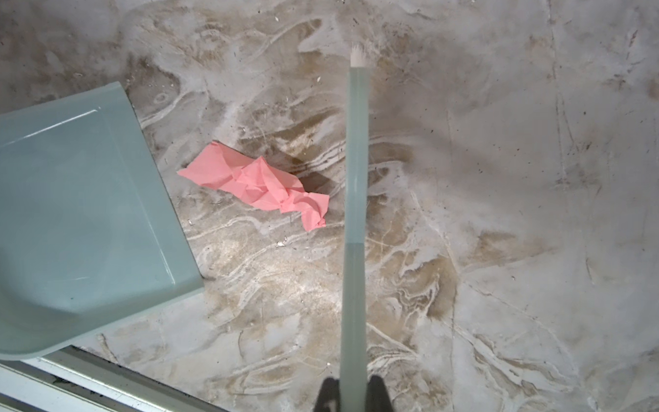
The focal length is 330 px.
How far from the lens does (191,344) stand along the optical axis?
9.57 inches

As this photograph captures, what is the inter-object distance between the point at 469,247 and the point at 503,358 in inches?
3.43

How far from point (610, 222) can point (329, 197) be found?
19.4 cm

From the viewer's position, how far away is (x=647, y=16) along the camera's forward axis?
190 millimetres

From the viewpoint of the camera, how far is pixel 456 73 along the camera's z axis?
202 mm

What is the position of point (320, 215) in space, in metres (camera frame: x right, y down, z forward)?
(-0.005, 0.006, 0.221)

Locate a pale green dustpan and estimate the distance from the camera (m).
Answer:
[43, 230], 0.214 m

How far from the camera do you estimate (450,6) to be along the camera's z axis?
0.640 ft

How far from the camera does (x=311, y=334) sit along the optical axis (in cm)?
23.8

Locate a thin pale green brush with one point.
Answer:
(355,171)

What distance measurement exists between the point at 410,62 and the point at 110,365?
11.38 inches

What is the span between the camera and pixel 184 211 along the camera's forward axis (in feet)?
0.740

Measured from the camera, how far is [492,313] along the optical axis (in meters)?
0.229

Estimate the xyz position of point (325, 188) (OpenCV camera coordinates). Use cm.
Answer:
(-0.2, -1.1, 21.9)

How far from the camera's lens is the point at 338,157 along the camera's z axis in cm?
21.5

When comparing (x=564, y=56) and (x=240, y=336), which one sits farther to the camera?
(x=240, y=336)

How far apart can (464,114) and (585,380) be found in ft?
0.691

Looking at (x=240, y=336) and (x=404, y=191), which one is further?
(x=240, y=336)

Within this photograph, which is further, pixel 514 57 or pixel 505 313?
pixel 505 313
